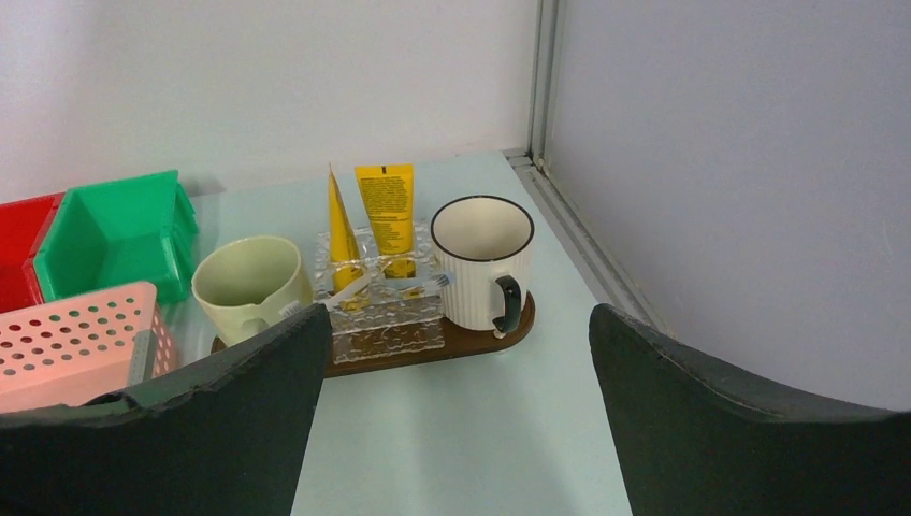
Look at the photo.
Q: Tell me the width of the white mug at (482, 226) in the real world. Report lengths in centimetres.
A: about 7.7 cm
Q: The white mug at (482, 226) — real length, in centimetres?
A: about 12.3 cm
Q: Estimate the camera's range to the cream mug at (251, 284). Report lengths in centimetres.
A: about 41.8 cm
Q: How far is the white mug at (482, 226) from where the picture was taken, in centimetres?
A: about 43.5 cm
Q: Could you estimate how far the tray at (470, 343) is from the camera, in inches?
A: about 16.9 in
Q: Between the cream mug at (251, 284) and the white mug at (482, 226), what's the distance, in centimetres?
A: about 21.8 cm
